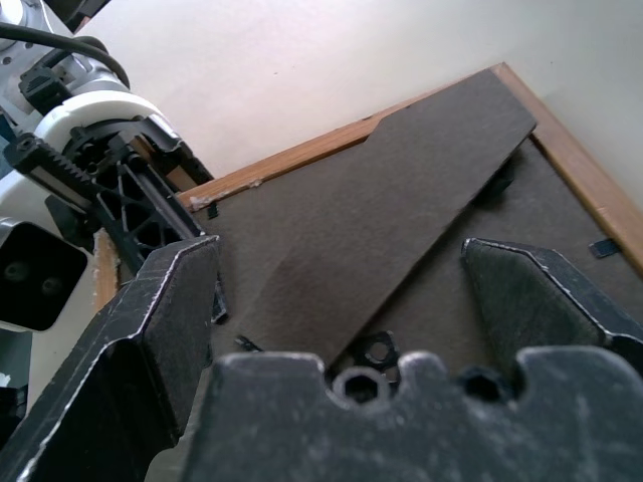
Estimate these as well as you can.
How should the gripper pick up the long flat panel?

Grip it gently across its thin edges and lift it slowly so it doesn't bend or slip.

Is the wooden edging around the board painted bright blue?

No, the edging is a brown wood colour.

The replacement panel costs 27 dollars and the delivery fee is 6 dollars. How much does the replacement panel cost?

27 dollars

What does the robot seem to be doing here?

It seems to be working with small dark parts and a flat panel on a wood-edged board.

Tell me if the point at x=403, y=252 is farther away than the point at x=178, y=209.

No

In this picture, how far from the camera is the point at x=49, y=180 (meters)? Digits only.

0.125

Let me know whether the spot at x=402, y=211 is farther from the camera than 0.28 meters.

No

